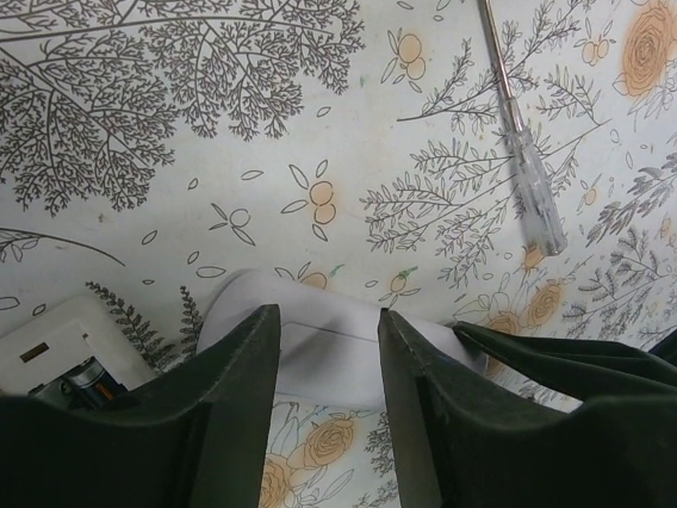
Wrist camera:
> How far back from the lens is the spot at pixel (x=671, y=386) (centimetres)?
15.7
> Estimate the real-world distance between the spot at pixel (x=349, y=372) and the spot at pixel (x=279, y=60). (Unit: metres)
0.124
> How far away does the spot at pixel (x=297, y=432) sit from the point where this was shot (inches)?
8.0
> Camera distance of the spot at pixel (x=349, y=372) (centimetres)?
19.8
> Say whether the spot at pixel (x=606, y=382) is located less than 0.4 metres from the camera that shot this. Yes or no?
yes
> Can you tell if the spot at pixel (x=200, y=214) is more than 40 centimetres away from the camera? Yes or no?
no
